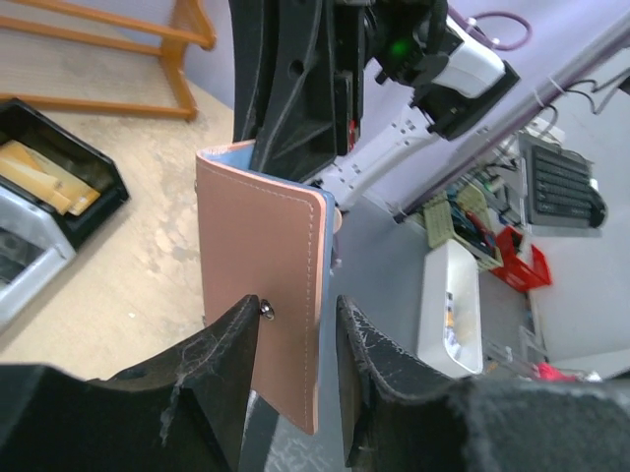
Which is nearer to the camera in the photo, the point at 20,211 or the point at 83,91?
the point at 20,211

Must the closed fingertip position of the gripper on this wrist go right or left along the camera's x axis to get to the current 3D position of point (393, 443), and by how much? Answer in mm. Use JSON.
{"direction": "right", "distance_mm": 19}

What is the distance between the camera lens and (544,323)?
287.6cm

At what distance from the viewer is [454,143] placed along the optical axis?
872mm

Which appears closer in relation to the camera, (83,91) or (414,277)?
(83,91)

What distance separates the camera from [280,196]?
0.449 ft

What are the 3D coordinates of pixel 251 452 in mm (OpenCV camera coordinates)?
(-91, 284, 504)

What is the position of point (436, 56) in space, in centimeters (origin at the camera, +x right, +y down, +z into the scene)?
(9.6, -15.1, 31.3)

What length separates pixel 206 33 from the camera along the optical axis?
0.671m

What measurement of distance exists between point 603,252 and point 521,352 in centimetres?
98.3

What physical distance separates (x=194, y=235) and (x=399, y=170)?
536mm

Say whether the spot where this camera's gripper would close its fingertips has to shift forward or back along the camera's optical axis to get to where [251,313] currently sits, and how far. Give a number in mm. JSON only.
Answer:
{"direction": "back", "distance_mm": 20}

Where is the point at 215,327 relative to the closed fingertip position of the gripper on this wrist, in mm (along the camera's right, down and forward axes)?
(-21, 0, -43)

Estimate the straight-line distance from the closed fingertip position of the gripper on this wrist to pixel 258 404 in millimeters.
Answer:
455

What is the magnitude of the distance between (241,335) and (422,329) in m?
0.760

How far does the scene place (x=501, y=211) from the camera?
1444 millimetres

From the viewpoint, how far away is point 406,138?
568 mm

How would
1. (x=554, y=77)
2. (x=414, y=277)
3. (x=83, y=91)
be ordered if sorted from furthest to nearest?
(x=414, y=277) → (x=554, y=77) → (x=83, y=91)

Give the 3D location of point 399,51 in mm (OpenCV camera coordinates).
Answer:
(64, -152, 308)

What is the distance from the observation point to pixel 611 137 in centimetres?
229.5

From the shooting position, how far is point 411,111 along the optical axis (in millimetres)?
561

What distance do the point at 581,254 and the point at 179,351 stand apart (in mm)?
3477

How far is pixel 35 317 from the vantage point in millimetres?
449

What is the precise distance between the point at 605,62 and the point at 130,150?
0.853m

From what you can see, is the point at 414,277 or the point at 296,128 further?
the point at 414,277

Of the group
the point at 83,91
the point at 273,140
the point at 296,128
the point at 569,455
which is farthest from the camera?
the point at 83,91

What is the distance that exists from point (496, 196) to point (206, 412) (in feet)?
5.206
